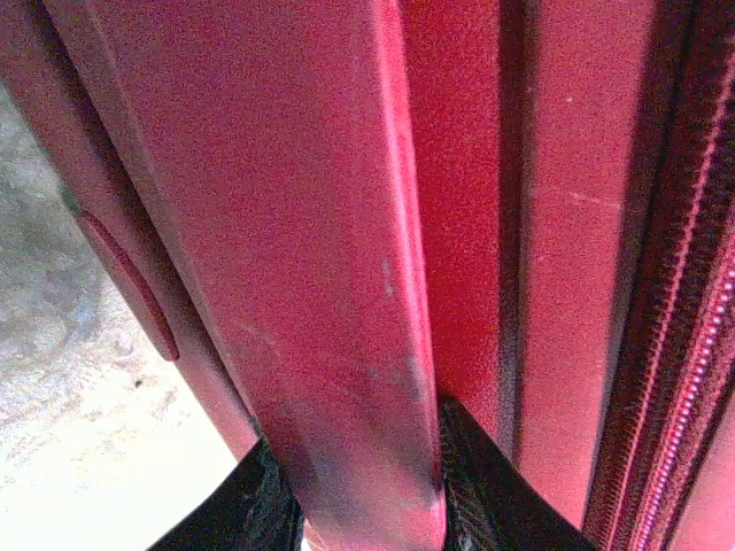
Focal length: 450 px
(1) Compute the depth of pixel 511,341 in camera coordinates.
A. 6cm
B. 3cm
C. 2cm
D. 9cm
Solution: D
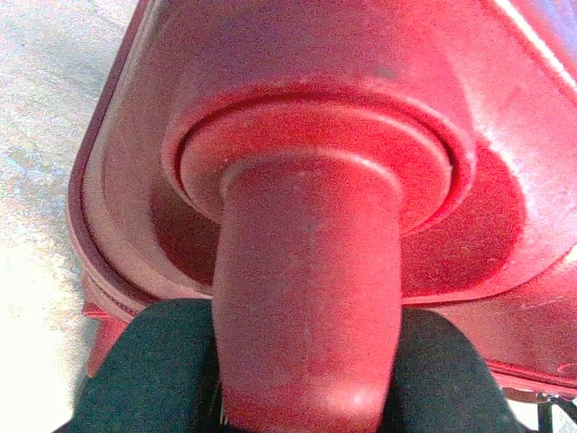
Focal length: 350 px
(2) Compute the depth of pixel 451,50 in camera coordinates.
A. 4cm
B. 5cm
Solution: B
